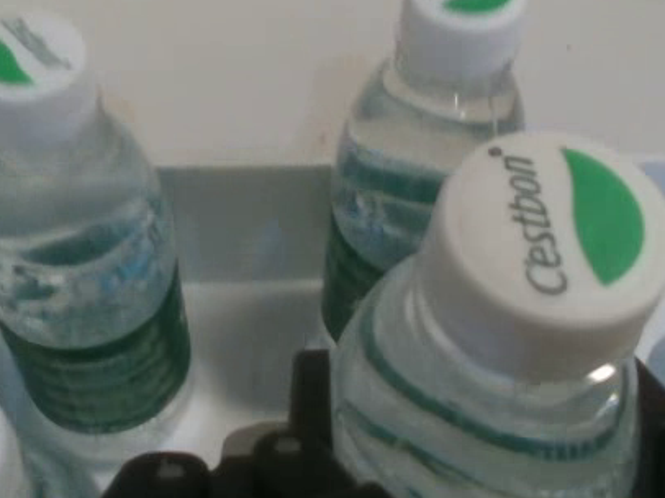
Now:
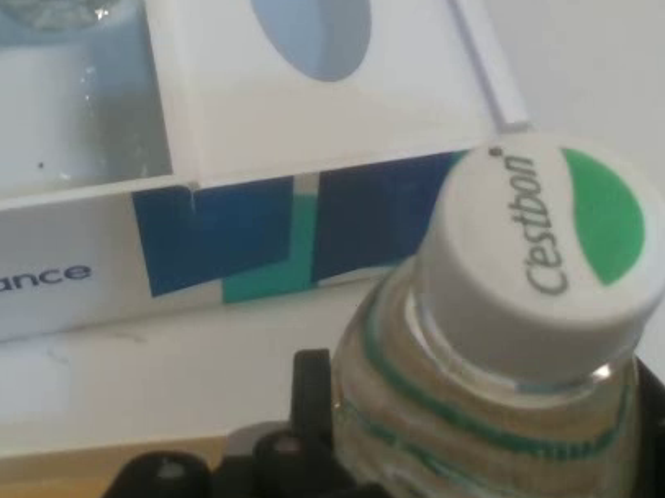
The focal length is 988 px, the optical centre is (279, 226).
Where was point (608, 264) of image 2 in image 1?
moved
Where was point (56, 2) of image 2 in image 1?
hidden
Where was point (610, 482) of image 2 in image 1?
moved
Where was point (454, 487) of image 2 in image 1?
moved
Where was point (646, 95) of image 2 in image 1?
out of view
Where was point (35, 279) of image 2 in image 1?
out of view
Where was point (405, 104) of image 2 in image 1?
out of view
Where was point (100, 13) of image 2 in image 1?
hidden
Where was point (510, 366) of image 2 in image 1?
moved
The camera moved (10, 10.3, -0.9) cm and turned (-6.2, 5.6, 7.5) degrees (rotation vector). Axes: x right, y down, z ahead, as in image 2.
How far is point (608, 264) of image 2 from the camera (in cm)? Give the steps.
Same point in image 1: it moved, so can't triangulate
Depth ≈ 13.7 cm
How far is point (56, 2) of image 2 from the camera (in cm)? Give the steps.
Same point in image 1: hidden, so can't triangulate
Depth ≈ 38.7 cm
